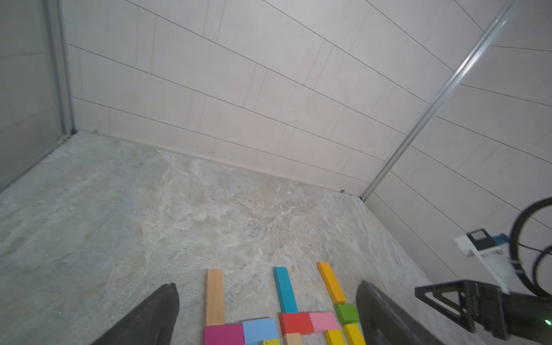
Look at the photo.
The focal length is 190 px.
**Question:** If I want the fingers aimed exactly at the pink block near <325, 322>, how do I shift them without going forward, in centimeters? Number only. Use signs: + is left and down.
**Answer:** (-11.0, 30.7)

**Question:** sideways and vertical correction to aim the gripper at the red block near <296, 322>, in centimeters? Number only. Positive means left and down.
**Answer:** (-5.1, 28.2)

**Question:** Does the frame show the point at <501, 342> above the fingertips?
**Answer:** no

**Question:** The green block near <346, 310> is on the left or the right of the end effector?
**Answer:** right

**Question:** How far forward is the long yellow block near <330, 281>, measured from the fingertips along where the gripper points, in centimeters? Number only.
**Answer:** 24.0

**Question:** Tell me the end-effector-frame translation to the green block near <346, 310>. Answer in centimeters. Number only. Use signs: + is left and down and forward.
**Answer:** (-16.5, 32.5, 18.5)

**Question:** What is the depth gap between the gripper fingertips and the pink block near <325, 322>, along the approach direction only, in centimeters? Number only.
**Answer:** 15.3

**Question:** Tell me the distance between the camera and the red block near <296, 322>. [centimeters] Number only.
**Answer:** 34.7

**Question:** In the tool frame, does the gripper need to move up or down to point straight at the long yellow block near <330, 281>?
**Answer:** down

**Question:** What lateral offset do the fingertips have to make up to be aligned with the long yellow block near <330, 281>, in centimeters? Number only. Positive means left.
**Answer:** -14.6

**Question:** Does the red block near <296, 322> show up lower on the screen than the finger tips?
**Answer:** yes

